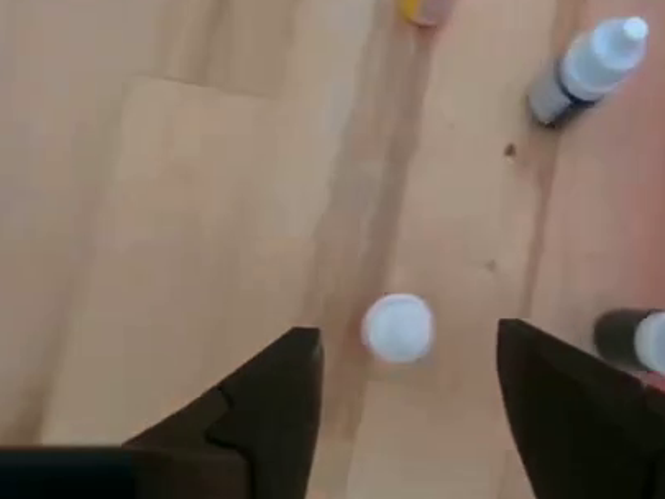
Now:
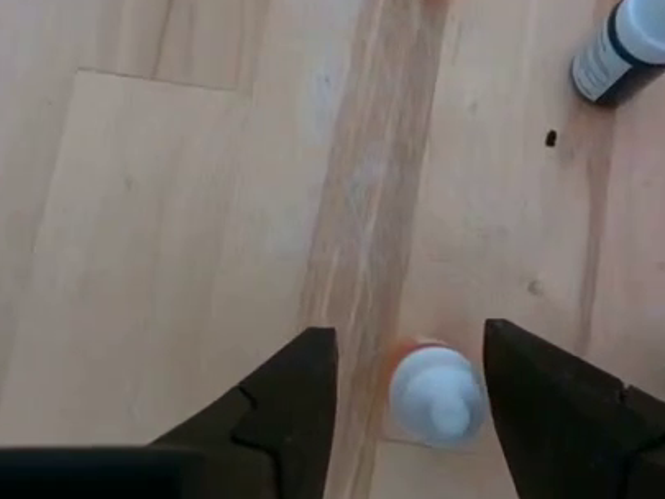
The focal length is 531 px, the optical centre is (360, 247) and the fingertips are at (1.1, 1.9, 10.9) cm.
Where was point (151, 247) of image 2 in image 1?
[190, 230]
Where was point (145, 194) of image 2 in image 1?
[188, 185]
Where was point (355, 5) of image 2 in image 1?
[363, 37]
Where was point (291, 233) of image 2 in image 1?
[305, 219]
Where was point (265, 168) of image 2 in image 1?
[287, 166]
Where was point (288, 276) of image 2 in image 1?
[302, 253]
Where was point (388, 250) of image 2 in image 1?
[381, 234]
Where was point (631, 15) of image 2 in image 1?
[570, 66]
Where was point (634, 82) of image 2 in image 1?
[573, 113]
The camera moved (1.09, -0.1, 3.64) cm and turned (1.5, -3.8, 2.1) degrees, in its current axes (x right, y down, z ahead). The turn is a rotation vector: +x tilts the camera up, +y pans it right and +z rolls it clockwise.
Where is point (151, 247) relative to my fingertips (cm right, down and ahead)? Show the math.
In image 1: (190, 230)
Lens distortion: small
Without the rotation = (190, 230) rotated by (-1.5, 3.8, -2.1) degrees = (228, 250)
Parallax in x = 228 - 151 = 77 px
Pixels from centre = 228 - 360 = -132 px
Depth = (focal length * move right - pixels from centre * move ahead) / parallax = (531 * 1.09 - (-132) * 3.64) / 77 = (578.79 - (-480.48)) / 77 = 1059.27 / 77 = 13.8 cm
Right of the camera = (x - centre x) * depth / focal length = (151 - 360) * 13.8 / 531 = -5.4 cm
Down from the camera = (y - centre y) * depth / focal length = (247 - 247) * 13.8 / 531 = 0.0 cm
From the fingertips = (right, down, depth) - fingertips = (-5.4, 0.0, 13.8) - (1.1, 1.9, 10.9) = (-6.5, -1.9, 2.9) cm
Between the fingers? no
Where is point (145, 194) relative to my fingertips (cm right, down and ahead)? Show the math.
In image 1: (188, 185)
Lens distortion: small
Without the rotation = (188, 185) rotated by (-1.5, 3.8, -2.1) degrees = (225, 206)
Parallax in x = 225 - 145 = 80 px
Pixels from centre = 225 - 360 = -135 px
Depth = (focal length * move right - pixels from centre * move ahead) / parallax = (531 * 1.09 - (-135) * 3.64) / 80 = (578.79 - (-491.4)) / 80 = 1070.19 / 80 = 13.4 cm
Right of the camera = (x - centre x) * depth / focal length = (145 - 360) * 13.4 / 531 = -5.4 cm
Down from the camera = (y - centre y) * depth / focal length = (194 - 247) * 13.4 / 531 = -1.3 cm
From the fingertips = (right, down, depth) - fingertips = (-5.4, -1.3, 13.4) - (1.1, 1.9, 10.9) = (-6.5, -3.2, 2.5) cm
Between the fingers? no
